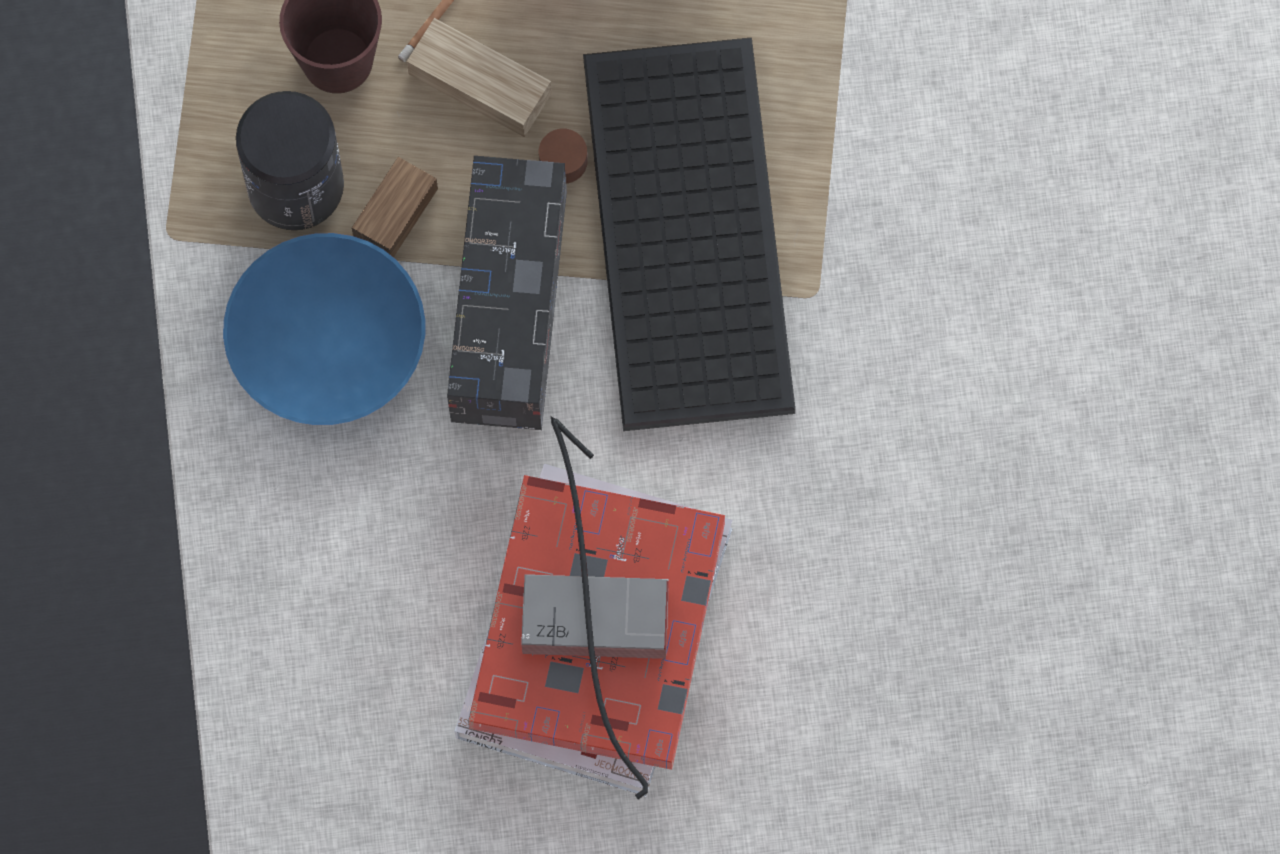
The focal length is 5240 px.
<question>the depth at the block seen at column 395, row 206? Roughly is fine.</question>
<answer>Approximately 4.0 m.</answer>
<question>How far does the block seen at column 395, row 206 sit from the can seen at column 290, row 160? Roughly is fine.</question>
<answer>My estimate is 0.1 m.</answer>
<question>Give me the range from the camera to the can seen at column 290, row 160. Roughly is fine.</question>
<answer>The camera is 3.9 m from the can seen at column 290, row 160.</answer>
